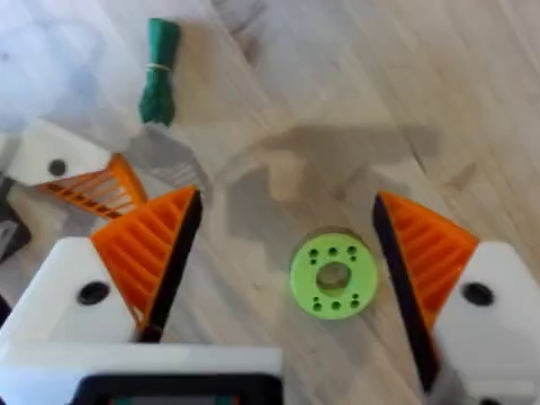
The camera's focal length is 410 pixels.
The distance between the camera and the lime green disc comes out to 427 mm.
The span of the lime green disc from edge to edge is 86 mm.
